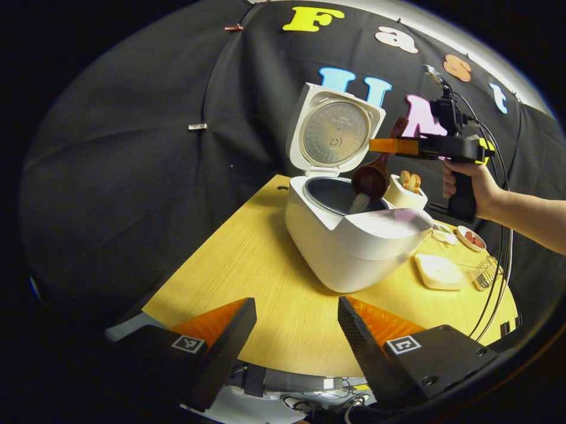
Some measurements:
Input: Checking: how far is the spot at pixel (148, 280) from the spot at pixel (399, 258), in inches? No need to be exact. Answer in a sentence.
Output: Going straight from the spot at pixel (148, 280) to the spot at pixel (399, 258) covers 38 in.
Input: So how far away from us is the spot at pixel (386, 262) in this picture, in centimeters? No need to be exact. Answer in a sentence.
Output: The camera sees the spot at pixel (386, 262) at a depth of 26 cm.
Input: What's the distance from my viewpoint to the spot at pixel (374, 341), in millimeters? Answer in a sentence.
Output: From where the picture was taken, the spot at pixel (374, 341) is about 69 mm away.
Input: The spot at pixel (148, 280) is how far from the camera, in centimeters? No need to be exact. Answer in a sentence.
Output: From where the picture was taken, the spot at pixel (148, 280) is about 66 cm away.
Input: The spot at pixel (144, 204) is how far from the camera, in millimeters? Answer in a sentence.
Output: Seen from the camera, the spot at pixel (144, 204) lies at a depth of 590 mm.
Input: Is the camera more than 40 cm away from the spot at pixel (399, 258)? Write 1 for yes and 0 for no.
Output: 0
